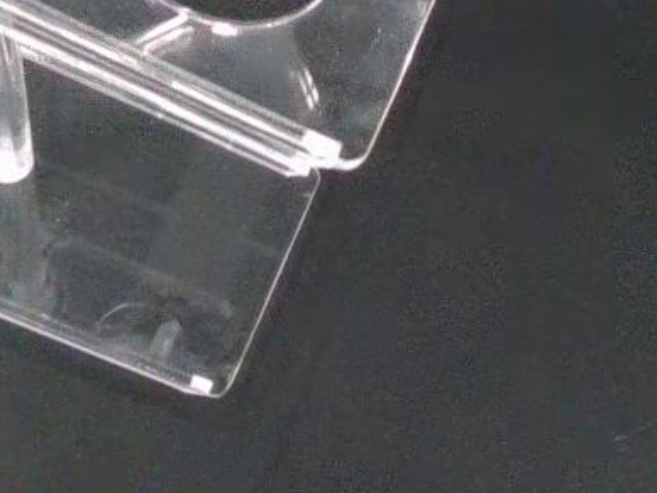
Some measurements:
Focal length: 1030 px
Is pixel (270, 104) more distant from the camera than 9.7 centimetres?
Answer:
yes
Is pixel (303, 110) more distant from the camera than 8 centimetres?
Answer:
yes
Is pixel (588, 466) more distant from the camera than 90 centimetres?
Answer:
no
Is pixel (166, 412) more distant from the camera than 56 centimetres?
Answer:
no
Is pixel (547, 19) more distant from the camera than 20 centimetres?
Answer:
yes
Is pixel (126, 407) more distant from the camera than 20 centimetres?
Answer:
yes
